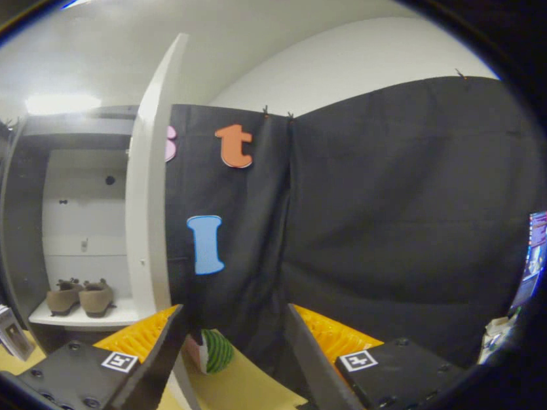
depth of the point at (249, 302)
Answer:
94.7 centimeters from the camera.
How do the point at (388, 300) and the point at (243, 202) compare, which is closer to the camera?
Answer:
Should be the point at (388, 300).
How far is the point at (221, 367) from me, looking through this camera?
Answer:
Estimated at 52.3 centimeters.
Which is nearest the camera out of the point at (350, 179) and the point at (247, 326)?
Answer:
The point at (350, 179), I think.
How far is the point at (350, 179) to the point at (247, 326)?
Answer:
Looks like 94.3 centimeters.
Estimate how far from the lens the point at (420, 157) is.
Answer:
The depth is 57.8 centimeters.
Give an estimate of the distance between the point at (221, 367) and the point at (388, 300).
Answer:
approx 63.1 centimeters
